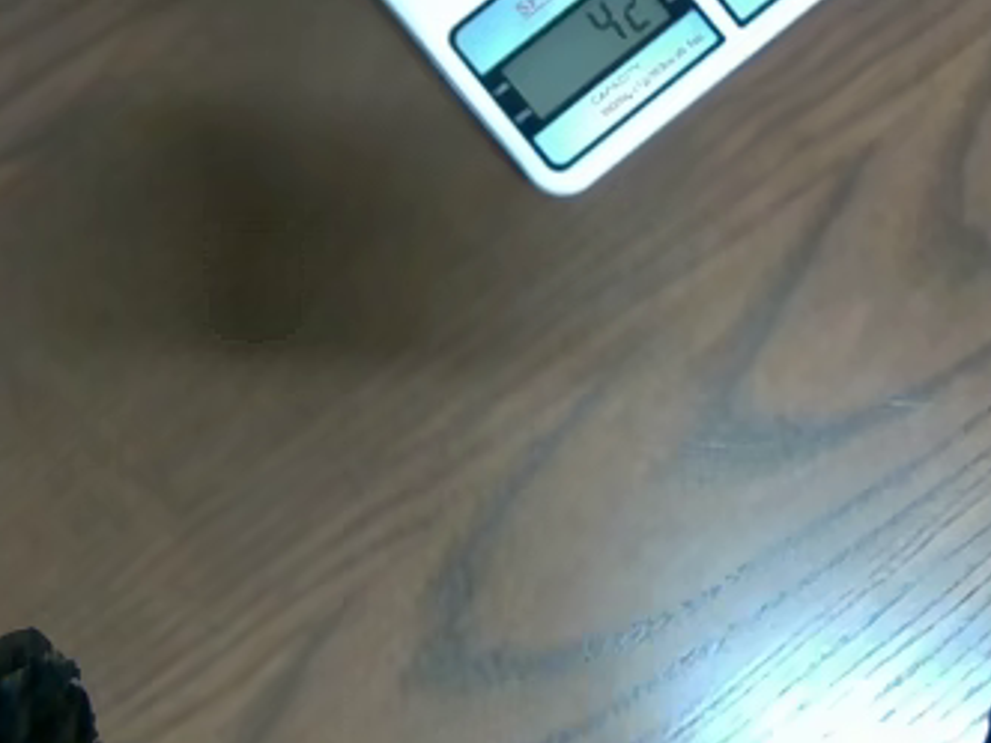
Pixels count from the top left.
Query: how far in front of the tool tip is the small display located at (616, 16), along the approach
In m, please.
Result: about 0.244 metres
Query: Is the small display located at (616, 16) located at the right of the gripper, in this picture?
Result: yes
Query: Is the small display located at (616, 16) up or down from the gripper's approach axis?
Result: up
